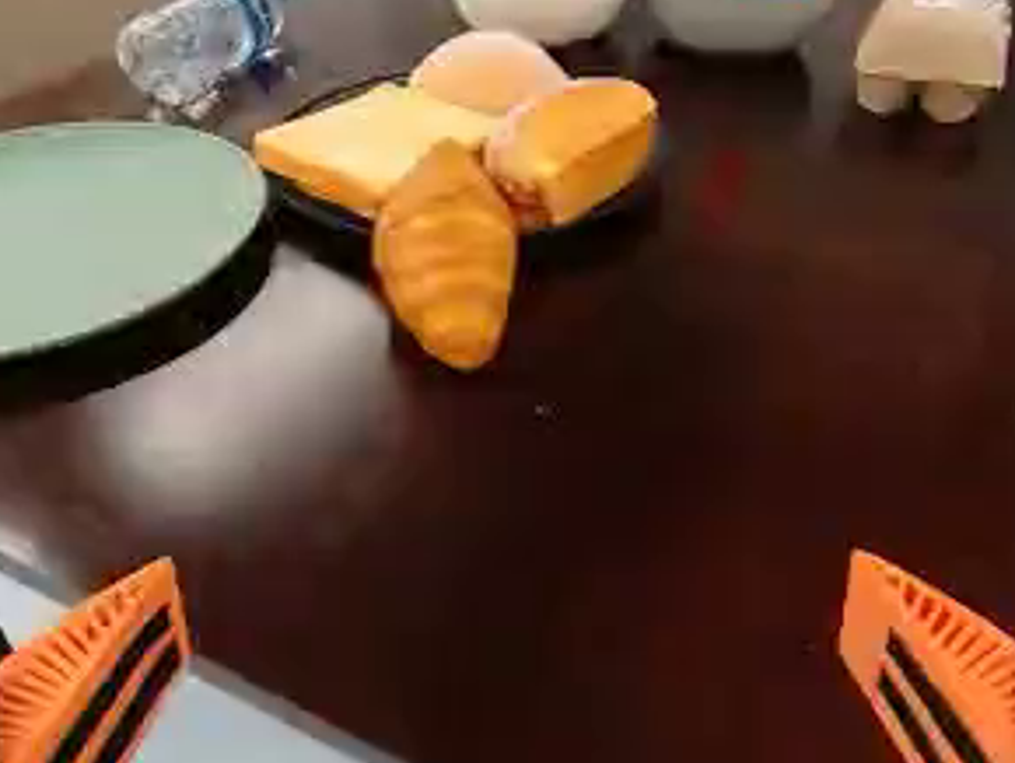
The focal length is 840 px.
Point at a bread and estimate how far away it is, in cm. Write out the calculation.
Location: (369, 141)
Edges: (289, 183), (478, 109)
Size in the image = √((478 − 289)² + (183 − 109)²) = 203 px
True size ≈ 12.4 cm
Depth = focal length × true size / size in the image = 840 × 12.4 / 203 = 51.3 cm
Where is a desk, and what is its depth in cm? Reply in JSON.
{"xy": [904, 449], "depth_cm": 33.5}
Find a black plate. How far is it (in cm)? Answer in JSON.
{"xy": [330, 215], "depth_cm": 45.7}
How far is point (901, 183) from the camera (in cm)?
51.5
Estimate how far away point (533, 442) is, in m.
0.342
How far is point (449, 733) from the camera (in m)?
0.246
